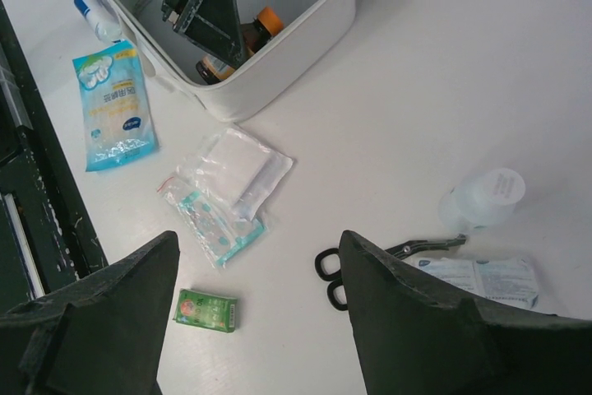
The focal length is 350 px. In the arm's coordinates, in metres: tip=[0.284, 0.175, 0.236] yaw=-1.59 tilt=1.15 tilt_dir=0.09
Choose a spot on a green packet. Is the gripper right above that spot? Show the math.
Green packet: pixel (205, 310)
Going straight down, the gripper lands at: (313, 266)
Gap right in the picture: about -0.109 m
Gap up in the picture: about -0.044 m
Picture right, in the arm's axes = (cos(yaw), sin(yaw)) = (cos(-1.59), sin(-1.59)) = (-0.019, -1.000)
Picture up, in the arm's axes = (-sin(yaw), cos(yaw)) = (1.000, -0.019)
Move = gap right * picture right + gap up * picture up = -0.109 * (-0.019, -1.000) + (-0.044) * (1.000, -0.019) = (-0.042, 0.110) m
Goal = tip + move = (0.284, 0.175) + (-0.042, 0.110) = (0.242, 0.285) m
Length of the move = sqrt((-0.042)^2 + 0.110^2) = 0.118 m
Lined up (within 0.02 m)? 0.118 >= 0.02, so no
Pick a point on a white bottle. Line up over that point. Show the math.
White bottle: pixel (478, 205)
Going straight down, the gripper lands at: (313, 266)
Gap right in the picture: about 0.137 m
Gap up in the picture: about 0.040 m
Picture right, in the arm's axes = (cos(yaw), sin(yaw)) = (cos(-1.59), sin(-1.59)) = (-0.019, -1.000)
Picture up, in the arm's axes = (-sin(yaw), cos(yaw)) = (1.000, -0.019)
Move = gap right * picture right + gap up * picture up = 0.137 * (-0.019, -1.000) + 0.040 * (1.000, -0.019) = (0.037, -0.138) m
Goal = tip + move = (0.284, 0.175) + (0.037, -0.138) = (0.321, 0.037) m
Length of the move = sqrt(0.037^2 + (-0.138)^2) = 0.143 m
Lined up before the move (within 0.02 m)? 0.143 >= 0.02, so no
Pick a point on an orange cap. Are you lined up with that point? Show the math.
Orange cap: pixel (268, 18)
Going straight down, the gripper lands at: (313, 266)
Gap right in the picture: about -0.030 m
Gap up in the picture: about 0.250 m
Picture right, in the arm's axes = (cos(yaw), sin(yaw)) = (cos(-1.59), sin(-1.59)) = (-0.019, -1.000)
Picture up, in the arm's axes = (-sin(yaw), cos(yaw)) = (1.000, -0.019)
Move = gap right * picture right + gap up * picture up = -0.030 * (-0.019, -1.000) + 0.250 * (1.000, -0.019) = (0.251, 0.025) m
Goal = tip + move = (0.284, 0.175) + (0.251, 0.025) = (0.535, 0.200) m
Length of the move = sqrt(0.251^2 + 0.025^2) = 0.252 m
Lined up (within 0.02 m)? 0.252 >= 0.02, so no
